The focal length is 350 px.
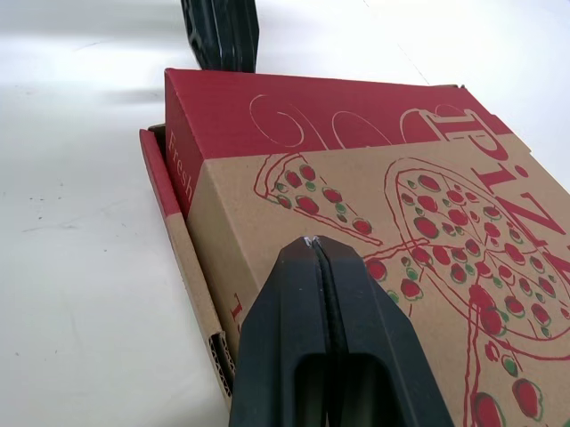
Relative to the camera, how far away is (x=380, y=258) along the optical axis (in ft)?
0.391

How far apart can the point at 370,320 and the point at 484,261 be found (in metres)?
0.099

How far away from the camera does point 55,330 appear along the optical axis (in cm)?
13.6

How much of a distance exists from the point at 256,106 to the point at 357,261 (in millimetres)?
87

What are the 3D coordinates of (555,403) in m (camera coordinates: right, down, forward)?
(0.086, 0.060, 0.111)

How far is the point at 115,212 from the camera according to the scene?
0.172 meters

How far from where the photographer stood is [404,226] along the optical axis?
0.439 ft

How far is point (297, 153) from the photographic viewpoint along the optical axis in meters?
0.134

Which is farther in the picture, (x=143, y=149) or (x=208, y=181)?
(x=143, y=149)

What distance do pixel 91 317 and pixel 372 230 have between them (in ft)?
0.388

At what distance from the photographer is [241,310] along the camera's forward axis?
10.3 centimetres

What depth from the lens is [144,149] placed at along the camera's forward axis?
0.148 metres

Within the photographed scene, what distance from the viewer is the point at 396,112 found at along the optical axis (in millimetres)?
183

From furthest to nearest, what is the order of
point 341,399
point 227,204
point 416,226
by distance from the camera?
point 416,226
point 227,204
point 341,399

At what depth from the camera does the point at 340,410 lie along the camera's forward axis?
0.064 metres

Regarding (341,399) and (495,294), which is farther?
(495,294)

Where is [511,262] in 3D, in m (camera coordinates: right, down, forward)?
(0.095, 0.020, 0.146)

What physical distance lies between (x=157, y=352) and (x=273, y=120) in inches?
4.23

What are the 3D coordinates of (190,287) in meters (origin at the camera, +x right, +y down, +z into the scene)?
(-0.032, 0.024, 0.117)

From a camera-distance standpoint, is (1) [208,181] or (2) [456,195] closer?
(1) [208,181]

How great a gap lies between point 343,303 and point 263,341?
0.016 meters

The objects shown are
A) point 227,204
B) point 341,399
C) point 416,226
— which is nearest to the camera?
point 341,399

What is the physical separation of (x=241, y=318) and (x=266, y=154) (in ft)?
0.189
